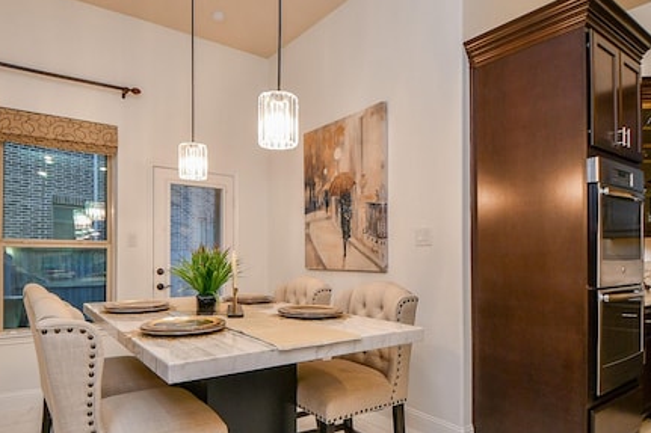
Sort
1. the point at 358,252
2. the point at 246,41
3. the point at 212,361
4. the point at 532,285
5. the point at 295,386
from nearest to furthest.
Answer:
the point at 212,361
the point at 295,386
the point at 532,285
the point at 358,252
the point at 246,41

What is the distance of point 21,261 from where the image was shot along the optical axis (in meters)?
3.53

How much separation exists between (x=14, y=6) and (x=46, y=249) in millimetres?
1946

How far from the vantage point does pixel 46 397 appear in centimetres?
164

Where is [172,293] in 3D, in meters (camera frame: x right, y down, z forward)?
(-1.46, 0.74, 4.18)

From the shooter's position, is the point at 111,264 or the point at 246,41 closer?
the point at 111,264

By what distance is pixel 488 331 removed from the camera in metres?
2.78

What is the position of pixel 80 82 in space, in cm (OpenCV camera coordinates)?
(-207, -113, 378)

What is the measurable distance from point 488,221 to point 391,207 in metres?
0.77

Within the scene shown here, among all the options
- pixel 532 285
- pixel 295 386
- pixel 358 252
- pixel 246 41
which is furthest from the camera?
pixel 246 41

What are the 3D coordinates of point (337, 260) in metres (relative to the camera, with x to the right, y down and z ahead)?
(0.10, 0.39, 3.87)

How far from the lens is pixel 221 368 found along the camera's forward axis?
1.43 metres

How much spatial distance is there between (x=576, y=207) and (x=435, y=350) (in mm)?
1231

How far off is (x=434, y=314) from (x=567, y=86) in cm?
154

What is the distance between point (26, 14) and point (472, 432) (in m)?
4.55

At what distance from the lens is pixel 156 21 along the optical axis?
4242 millimetres

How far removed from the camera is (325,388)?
2.02 metres

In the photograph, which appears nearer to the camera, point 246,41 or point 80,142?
point 80,142

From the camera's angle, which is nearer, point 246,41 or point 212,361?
point 212,361

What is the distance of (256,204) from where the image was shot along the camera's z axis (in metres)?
4.84

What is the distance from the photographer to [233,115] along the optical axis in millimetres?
4733

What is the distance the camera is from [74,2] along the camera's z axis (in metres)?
3.85

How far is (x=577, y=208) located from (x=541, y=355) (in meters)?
0.82
